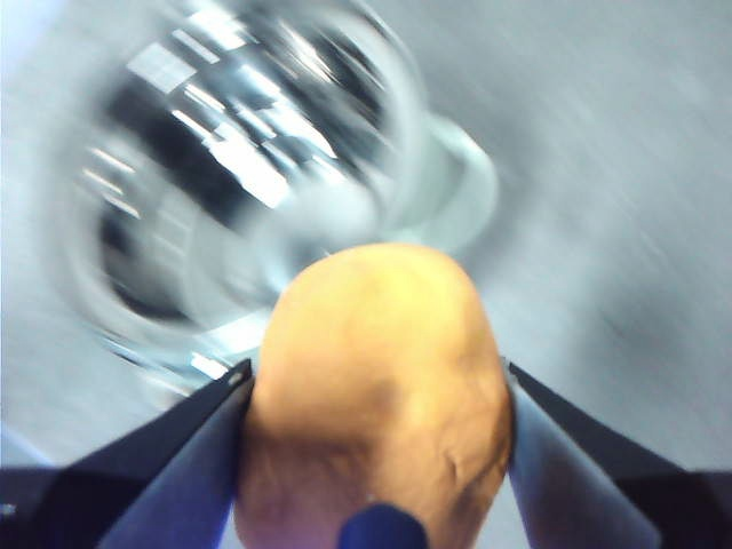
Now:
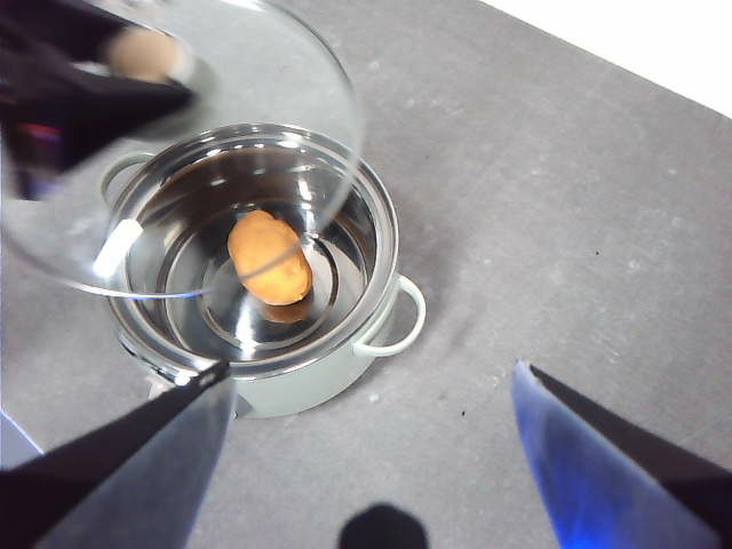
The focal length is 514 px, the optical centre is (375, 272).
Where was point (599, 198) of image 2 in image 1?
out of view
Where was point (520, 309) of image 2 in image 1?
[652, 150]
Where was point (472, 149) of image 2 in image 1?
out of view
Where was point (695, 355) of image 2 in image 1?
out of view
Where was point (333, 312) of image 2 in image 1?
hidden
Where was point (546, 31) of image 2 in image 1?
out of view
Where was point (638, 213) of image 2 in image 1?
out of view
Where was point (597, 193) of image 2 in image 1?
out of view
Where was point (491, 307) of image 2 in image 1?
[605, 162]
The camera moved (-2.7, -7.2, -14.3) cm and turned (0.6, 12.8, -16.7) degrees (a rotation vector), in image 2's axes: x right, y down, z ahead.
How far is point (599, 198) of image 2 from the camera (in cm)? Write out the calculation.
Match in image 1: out of view, so can't triangulate
Depth: about 60.3 cm
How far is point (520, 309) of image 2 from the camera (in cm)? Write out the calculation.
Match in image 1: (652, 150)
Lens distortion: small
With the camera's turn undone = (652, 150) rotated by (-0.6, -12.8, 16.7) degrees = (538, 228)
Disparity in y = 228 - 309 = -81 px
Pixels from centre = 228 - 272 = -44 px
Depth = (focal length * move down - pixels from centre * move ahead) / disparity = (514 * (-7.2) - (-44) * (-14.3)) / (-81) = (-3700.8 - 629.2) / (-81) = -4330 / (-81) = 53.5 cm
